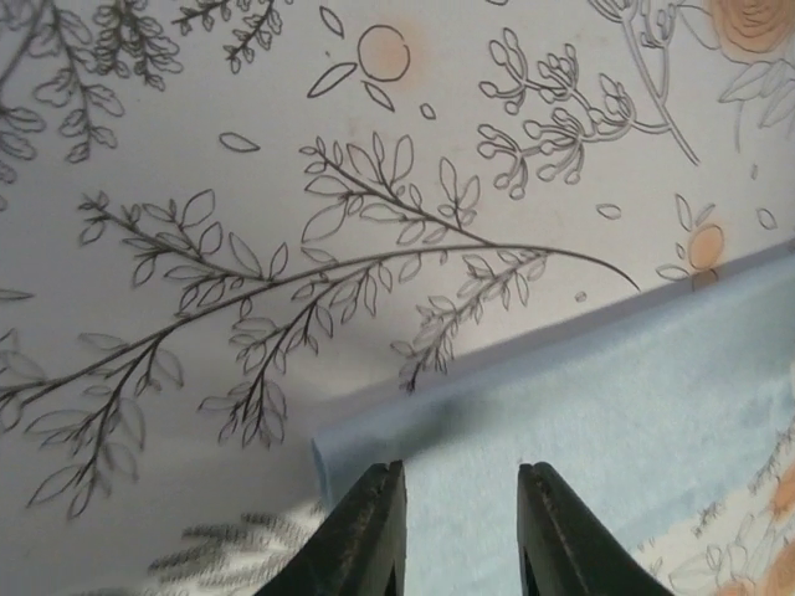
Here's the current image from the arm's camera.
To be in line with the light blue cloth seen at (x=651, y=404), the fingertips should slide 5 cm to the right.
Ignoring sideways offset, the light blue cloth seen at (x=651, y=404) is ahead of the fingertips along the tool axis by 4 cm.
